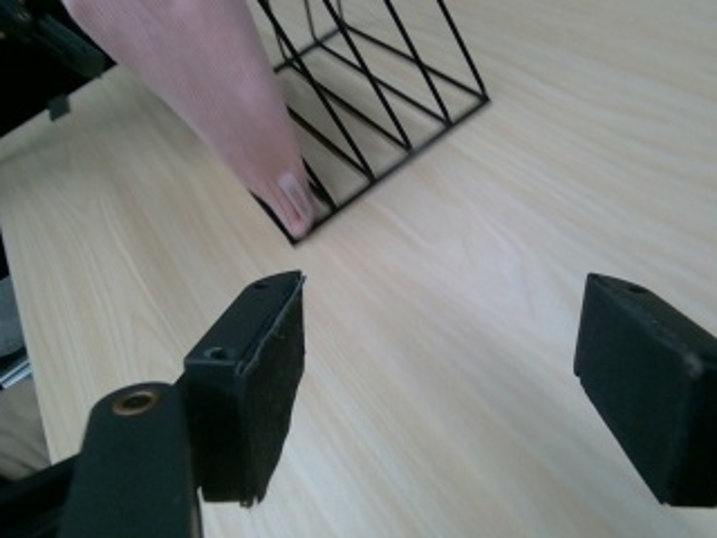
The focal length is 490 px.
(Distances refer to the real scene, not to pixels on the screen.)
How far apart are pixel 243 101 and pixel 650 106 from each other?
228 mm

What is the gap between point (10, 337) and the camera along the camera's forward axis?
4.512 feet

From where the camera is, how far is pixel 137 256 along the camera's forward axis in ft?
1.126

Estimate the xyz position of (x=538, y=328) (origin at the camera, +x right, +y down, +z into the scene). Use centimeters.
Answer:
(8.3, 2.7, 21.7)

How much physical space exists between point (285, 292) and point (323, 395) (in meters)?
0.151

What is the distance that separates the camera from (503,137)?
11.55 inches

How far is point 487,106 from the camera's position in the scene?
0.314 metres

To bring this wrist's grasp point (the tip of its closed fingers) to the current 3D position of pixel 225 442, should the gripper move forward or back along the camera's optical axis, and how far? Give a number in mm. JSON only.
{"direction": "back", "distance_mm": 40}

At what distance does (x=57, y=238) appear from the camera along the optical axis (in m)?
0.387

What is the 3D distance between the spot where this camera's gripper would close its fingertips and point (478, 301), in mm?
131

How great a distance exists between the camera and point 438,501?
0.192m

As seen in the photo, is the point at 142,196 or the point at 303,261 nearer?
the point at 303,261

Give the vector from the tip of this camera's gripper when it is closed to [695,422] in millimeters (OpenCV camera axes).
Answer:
(31, 15, -46)

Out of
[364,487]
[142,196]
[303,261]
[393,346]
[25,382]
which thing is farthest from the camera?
[25,382]

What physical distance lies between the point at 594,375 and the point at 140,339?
0.886 ft

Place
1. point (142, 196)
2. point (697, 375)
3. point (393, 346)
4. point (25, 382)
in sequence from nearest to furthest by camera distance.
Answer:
point (697, 375)
point (393, 346)
point (142, 196)
point (25, 382)

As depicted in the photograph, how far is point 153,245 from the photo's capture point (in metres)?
0.344

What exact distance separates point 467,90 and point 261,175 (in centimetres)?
15.8

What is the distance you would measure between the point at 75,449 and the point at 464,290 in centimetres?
22.1

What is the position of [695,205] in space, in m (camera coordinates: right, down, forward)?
(0.165, -0.031, 0.225)

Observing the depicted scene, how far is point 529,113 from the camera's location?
29.8cm

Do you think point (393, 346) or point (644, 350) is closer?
point (644, 350)

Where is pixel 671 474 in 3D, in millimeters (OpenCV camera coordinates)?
(47, 31, 69)

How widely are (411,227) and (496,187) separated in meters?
0.054

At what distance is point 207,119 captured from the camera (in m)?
0.239

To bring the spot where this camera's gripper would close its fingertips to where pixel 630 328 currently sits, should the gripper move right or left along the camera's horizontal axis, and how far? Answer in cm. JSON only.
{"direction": "right", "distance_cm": 3.0}

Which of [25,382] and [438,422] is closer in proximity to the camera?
[438,422]
